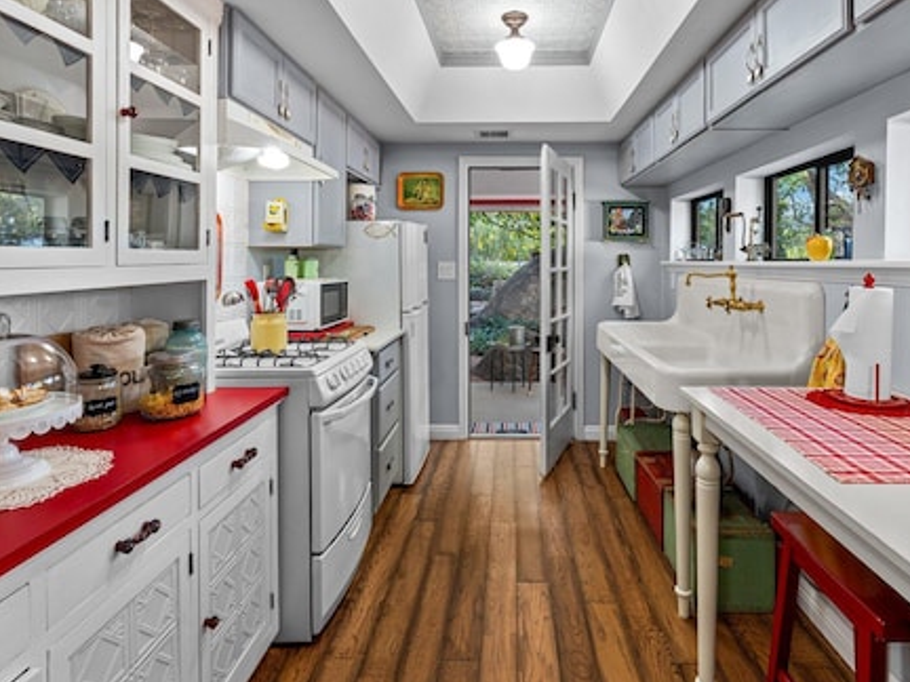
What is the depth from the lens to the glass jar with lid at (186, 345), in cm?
185.5
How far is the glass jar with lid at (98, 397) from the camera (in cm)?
151.8
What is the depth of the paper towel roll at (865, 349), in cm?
150.6
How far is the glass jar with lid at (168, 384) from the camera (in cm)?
168.8
